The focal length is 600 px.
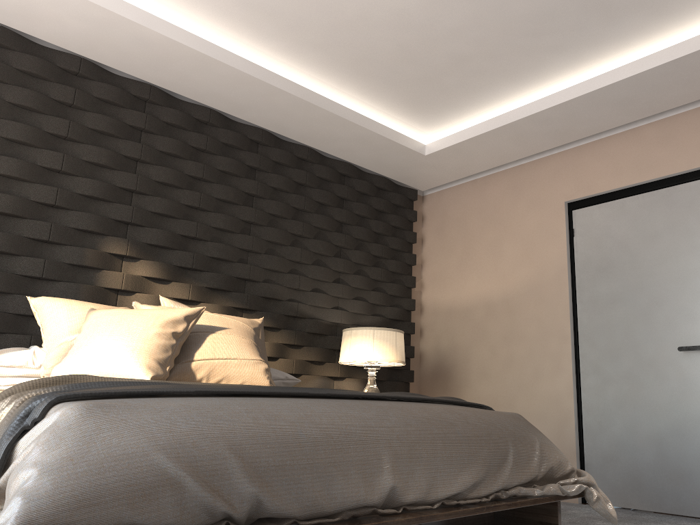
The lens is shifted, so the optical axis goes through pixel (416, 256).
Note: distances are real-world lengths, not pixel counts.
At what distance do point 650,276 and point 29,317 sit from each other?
143 inches

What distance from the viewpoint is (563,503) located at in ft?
12.9

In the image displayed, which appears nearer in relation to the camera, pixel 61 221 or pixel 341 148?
pixel 61 221

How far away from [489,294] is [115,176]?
2.78 metres

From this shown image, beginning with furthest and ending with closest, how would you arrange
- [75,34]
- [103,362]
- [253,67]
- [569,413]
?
[569,413] > [253,67] > [75,34] > [103,362]

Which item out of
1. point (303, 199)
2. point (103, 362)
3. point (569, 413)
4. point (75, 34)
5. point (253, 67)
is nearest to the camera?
point (103, 362)

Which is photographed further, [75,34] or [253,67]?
[253,67]

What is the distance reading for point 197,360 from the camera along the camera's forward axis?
2.59m

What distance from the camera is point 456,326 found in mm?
4971

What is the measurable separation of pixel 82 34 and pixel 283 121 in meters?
1.31

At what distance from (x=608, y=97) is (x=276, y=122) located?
2.23 m

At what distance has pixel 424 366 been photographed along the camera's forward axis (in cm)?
514

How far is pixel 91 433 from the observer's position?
129 cm

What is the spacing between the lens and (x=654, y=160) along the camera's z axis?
13.2ft

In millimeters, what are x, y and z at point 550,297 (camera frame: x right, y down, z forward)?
(981, 301, 4390)

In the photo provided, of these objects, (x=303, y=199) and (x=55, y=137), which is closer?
(x=55, y=137)

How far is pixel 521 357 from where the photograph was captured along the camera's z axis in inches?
176

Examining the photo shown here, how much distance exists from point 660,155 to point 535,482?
254cm

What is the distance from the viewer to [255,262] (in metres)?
4.10

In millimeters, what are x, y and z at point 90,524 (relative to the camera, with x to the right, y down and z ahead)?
(-633, 521, 1169)

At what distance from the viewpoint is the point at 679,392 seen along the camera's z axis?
3672 millimetres

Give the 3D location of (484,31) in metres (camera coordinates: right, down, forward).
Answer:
(0.39, -1.29, 3.45)

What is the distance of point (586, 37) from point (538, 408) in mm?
2485
